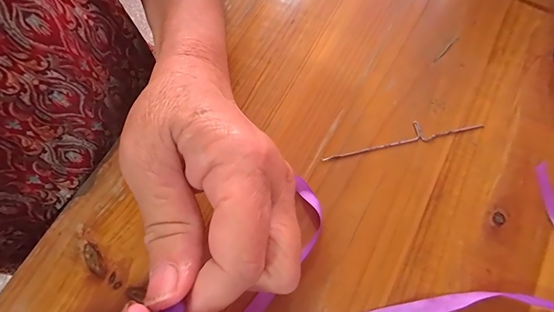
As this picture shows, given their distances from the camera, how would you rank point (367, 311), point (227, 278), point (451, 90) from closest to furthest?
point (227, 278)
point (367, 311)
point (451, 90)

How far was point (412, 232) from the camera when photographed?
20.9 centimetres

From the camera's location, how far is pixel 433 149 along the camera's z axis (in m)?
0.23

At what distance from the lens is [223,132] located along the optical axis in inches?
4.58

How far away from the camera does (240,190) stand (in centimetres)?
11.0

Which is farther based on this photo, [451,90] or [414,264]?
[451,90]

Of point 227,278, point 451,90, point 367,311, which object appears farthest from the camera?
point 451,90

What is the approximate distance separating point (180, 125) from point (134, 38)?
0.18 metres

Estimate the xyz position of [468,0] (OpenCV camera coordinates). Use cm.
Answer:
(16.6, -13.5, 26.8)

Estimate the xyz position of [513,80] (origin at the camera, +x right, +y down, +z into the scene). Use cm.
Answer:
(19.0, -6.1, 24.8)

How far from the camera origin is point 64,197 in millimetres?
259

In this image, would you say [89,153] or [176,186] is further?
[89,153]

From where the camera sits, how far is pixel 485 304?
0.20 meters

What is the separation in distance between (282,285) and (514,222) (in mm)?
183

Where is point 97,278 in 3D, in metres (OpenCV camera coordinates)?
(-0.119, 0.081, 0.204)

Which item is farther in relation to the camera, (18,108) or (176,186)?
(18,108)

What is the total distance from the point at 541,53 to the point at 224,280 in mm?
307

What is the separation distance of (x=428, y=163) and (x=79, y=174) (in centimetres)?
27.8

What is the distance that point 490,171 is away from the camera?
0.727 feet

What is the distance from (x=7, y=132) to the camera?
0.667 feet

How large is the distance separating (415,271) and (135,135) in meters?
0.19

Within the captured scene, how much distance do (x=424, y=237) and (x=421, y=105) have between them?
0.10 m

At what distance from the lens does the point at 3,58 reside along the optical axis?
0.585 ft
